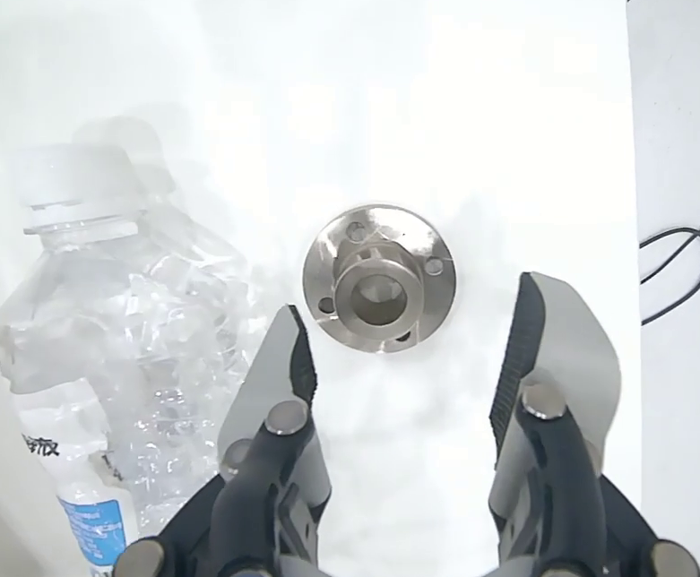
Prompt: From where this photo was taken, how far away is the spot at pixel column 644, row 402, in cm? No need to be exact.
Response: 84 cm.

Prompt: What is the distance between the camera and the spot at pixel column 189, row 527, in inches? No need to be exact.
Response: 3 in.

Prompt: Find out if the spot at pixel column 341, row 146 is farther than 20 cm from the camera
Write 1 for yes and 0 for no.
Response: 0

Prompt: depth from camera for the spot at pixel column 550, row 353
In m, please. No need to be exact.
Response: 0.08 m.

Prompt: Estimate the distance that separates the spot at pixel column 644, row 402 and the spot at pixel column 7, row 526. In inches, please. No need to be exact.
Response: 40 in.

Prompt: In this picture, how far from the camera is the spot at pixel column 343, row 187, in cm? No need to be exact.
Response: 16 cm.

